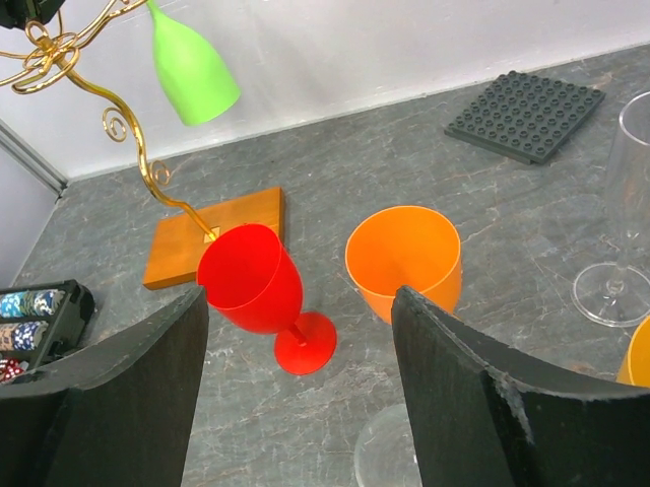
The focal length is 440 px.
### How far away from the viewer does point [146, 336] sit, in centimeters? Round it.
10 centimeters

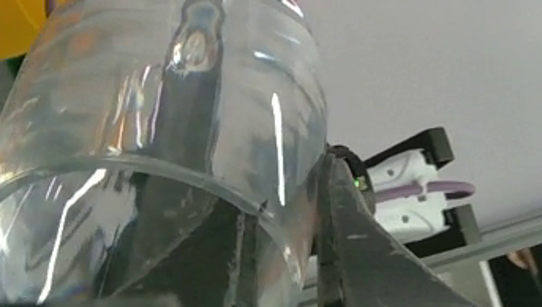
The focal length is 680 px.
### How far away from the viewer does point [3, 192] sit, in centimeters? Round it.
12 centimeters

